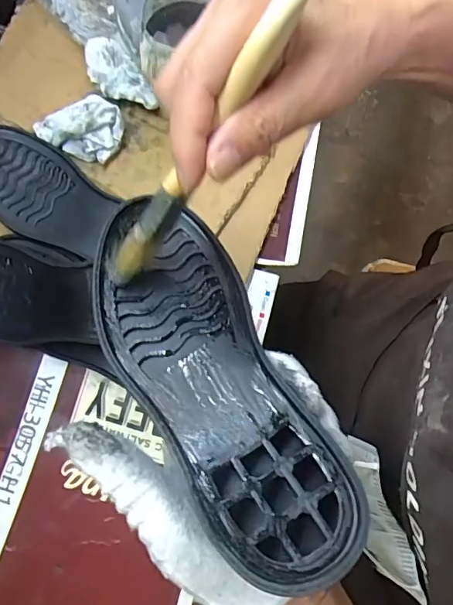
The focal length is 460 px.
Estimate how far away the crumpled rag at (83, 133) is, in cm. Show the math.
Opposite edges: (49, 115), (117, 152)
Physical span ≈ 6.6 cm
Span in pixels = √((117 - 49)² + (152 - 115)²) = 77 px
Distance = focal length · physical span / span in pixels = 460 · 6.6 / 77 = 39.4 cm
